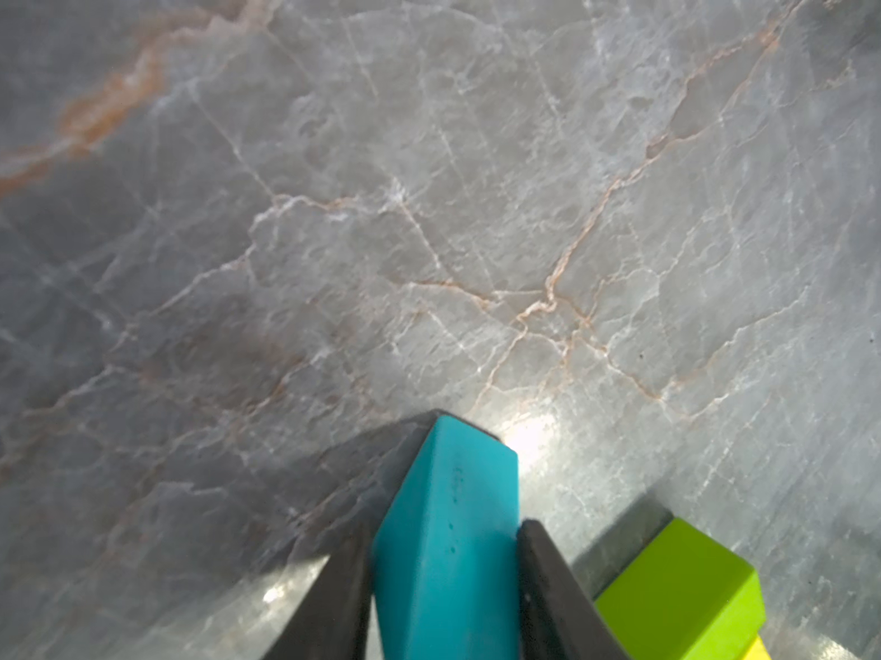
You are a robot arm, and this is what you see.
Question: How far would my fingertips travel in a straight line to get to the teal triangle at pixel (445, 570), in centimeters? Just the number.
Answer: 1.9

